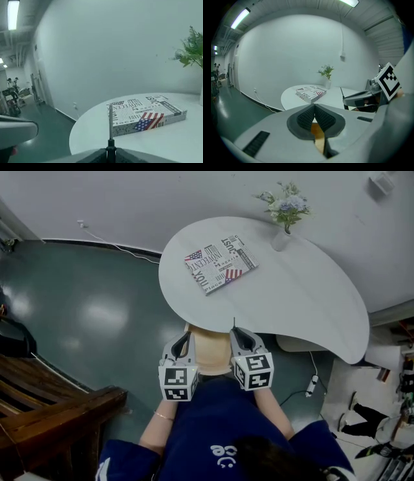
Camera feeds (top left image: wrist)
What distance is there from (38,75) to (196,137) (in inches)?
145.10

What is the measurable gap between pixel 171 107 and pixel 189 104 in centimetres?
15.8

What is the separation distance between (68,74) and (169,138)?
1.473m

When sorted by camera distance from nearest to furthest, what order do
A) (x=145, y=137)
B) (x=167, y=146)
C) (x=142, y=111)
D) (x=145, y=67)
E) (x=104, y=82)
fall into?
(x=167, y=146) → (x=145, y=137) → (x=142, y=111) → (x=145, y=67) → (x=104, y=82)

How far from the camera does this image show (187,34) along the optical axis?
16.88 inches

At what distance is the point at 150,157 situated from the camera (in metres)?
0.067

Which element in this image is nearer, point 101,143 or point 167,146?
point 167,146

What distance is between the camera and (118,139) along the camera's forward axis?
0.249 m

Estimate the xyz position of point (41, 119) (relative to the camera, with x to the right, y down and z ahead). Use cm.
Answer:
(-142.3, 84.7, 215.5)

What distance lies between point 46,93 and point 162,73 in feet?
9.973

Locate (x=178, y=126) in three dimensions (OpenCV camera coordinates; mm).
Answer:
(228, 128, 237)

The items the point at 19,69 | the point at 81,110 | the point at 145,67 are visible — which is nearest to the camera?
the point at 145,67

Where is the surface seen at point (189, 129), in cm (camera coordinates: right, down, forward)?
(25.0, 12.8, 21.5)

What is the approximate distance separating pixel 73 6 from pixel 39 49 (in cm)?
178.7

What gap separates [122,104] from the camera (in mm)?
395

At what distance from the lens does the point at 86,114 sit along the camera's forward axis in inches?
17.25

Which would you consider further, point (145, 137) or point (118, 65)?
point (118, 65)

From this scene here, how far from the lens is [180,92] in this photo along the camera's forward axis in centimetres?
50.1

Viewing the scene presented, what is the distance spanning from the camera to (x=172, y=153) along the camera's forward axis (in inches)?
6.24

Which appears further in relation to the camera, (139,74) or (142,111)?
(139,74)

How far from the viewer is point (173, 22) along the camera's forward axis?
471 millimetres

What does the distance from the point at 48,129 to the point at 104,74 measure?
5.211ft

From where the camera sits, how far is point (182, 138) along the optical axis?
0.622ft
